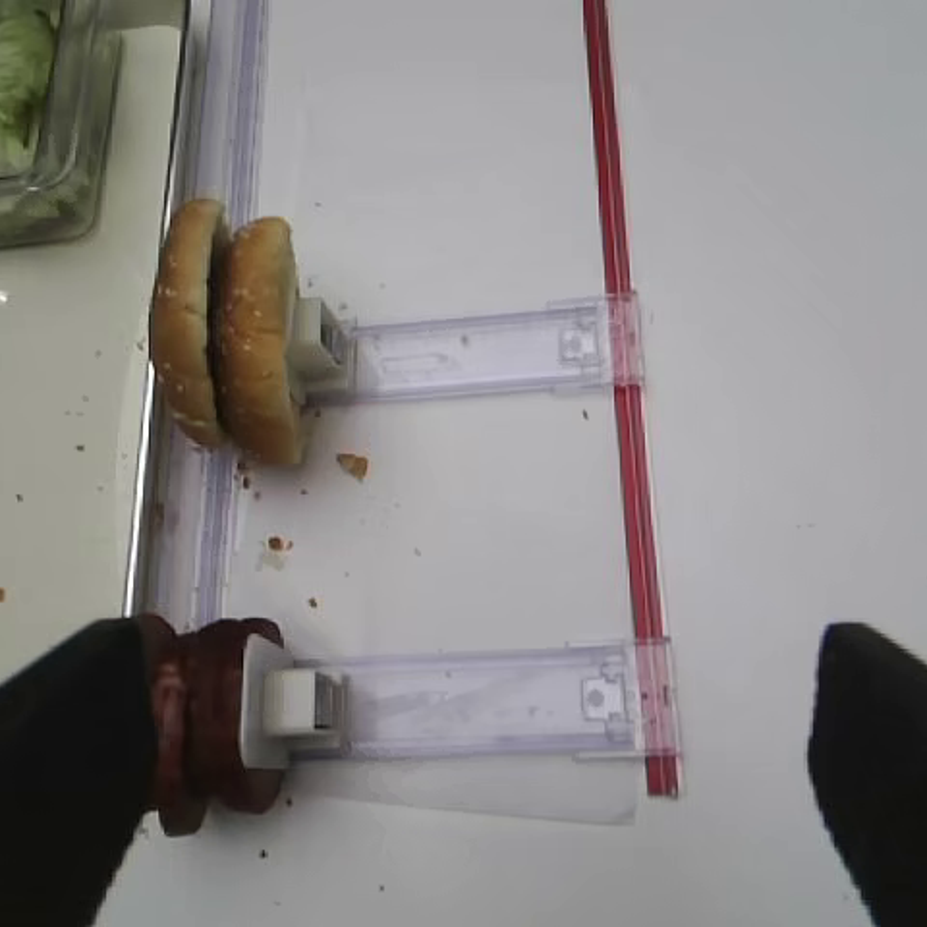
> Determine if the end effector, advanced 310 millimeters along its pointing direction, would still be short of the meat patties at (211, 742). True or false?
false
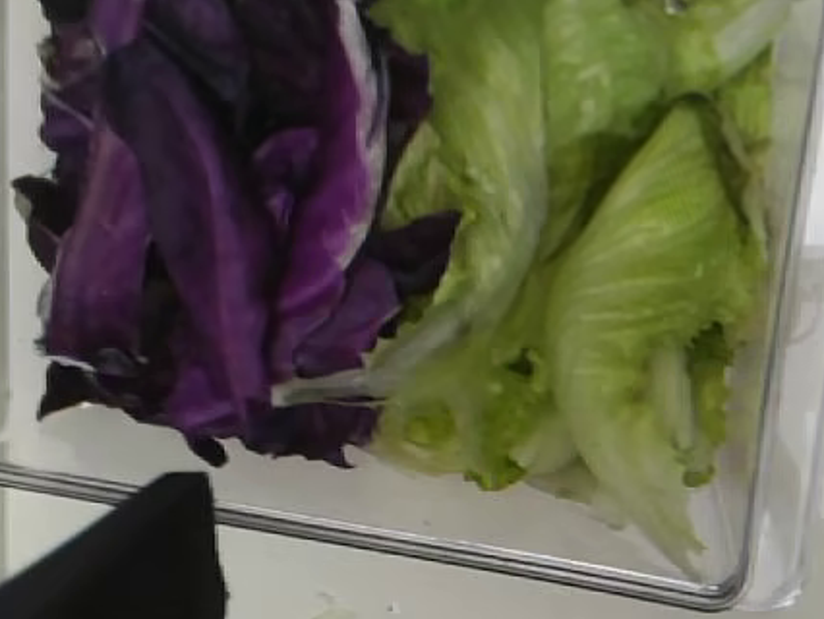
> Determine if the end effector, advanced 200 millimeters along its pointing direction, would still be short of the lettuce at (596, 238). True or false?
false
